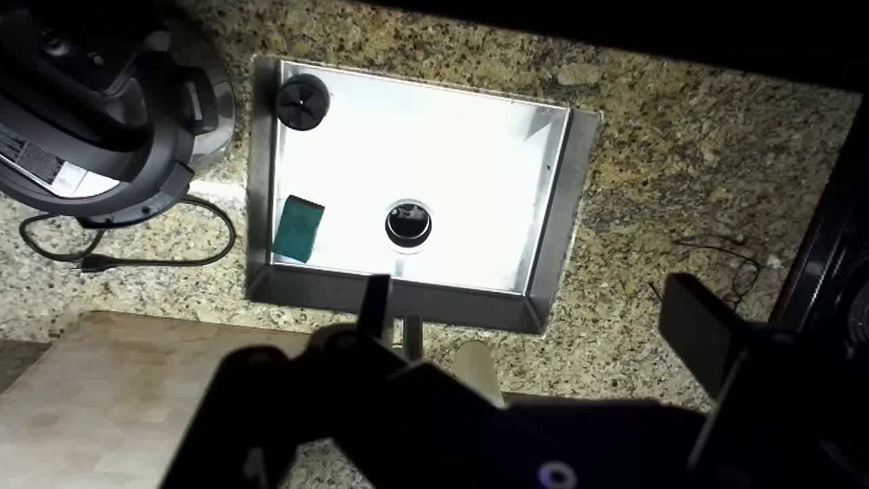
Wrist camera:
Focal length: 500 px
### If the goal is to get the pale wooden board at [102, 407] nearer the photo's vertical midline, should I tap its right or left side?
Left.

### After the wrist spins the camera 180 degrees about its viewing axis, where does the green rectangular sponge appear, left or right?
Right.

